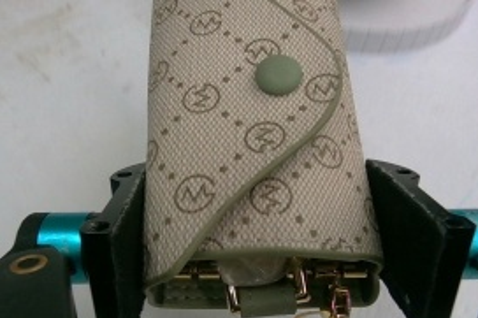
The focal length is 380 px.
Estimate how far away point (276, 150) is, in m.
0.091
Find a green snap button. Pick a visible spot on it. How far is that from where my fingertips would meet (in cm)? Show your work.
Where the fingertips would meet: at (259, 232), depth ≈ 11.2 cm
Green snap button: at (278, 74), depth ≈ 9.6 cm
Forward = object depth - fingertip depth = 9.6 - 11.2 = -1.6 cm
Right of the fingertips ≈ 0.3 cm
Down from the fingertips ≈ -4.1 cm
Distance = √(forward² + right² + down²) = √((-1.6)² + 0.3² + (-4.1)²) = 4.4 cm
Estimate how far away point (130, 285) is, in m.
0.086
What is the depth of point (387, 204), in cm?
9.4
